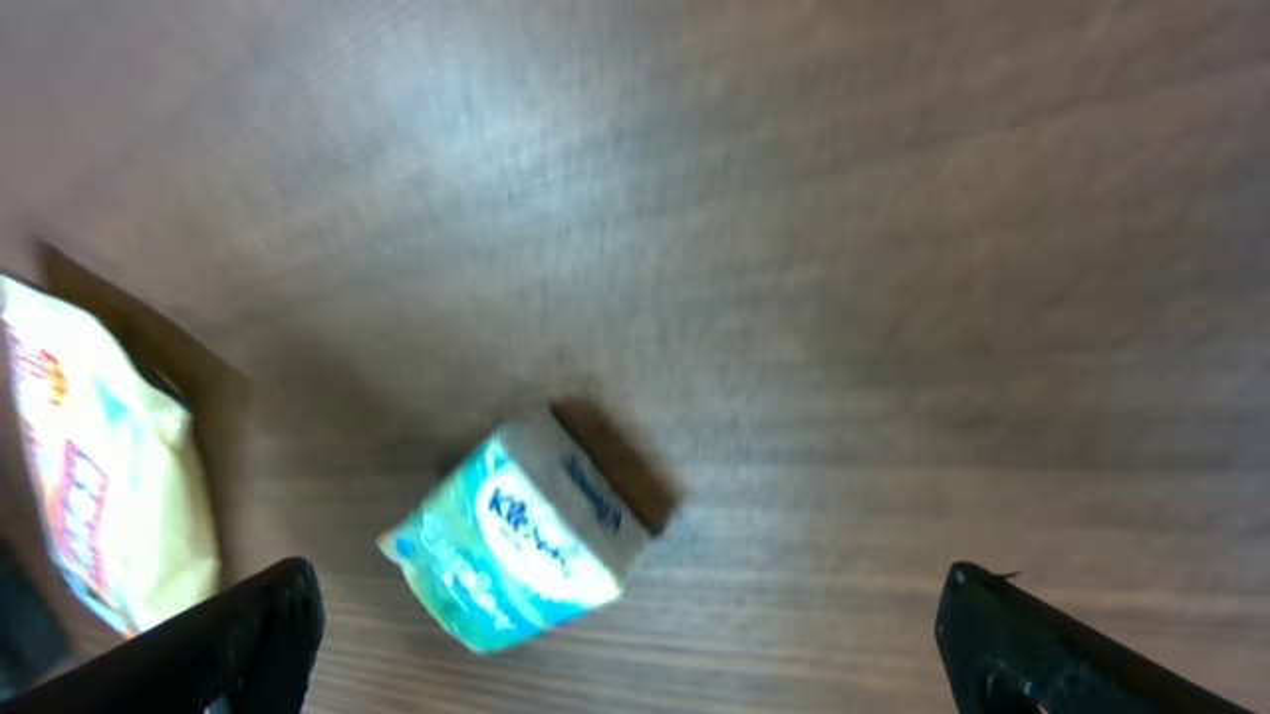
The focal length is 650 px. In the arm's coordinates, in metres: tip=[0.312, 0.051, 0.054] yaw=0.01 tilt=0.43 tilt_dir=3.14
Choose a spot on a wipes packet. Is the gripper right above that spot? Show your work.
Wipes packet: pixel (512, 548)
Going straight down, the gripper lands at: (749, 399)
Offset right in the picture ≈ -0.050 m
Offset up in the picture ≈ -0.041 m
Picture right, in the arm's axes = (cos(yaw), sin(yaw)) = (cos(0.01), sin(0.01)) = (1.000, 0.010)
Picture up, in the arm's axes = (-sin(yaw), cos(yaw)) = (-0.010, 1.000)
Move = offset right · picture right + offset up · picture up = -0.050 · (1.000, 0.010) + (-0.041) · (-0.010, 1.000) = (-0.050, -0.042) m
Target = tip + move = (0.312, 0.051) + (-0.050, -0.042) = (0.262, 0.009) m
Length of the move = √((-0.050)² + (-0.042)²) = 0.065 m
Lined up (within 0.02 m)? 0.065 ≥ 0.02, so no
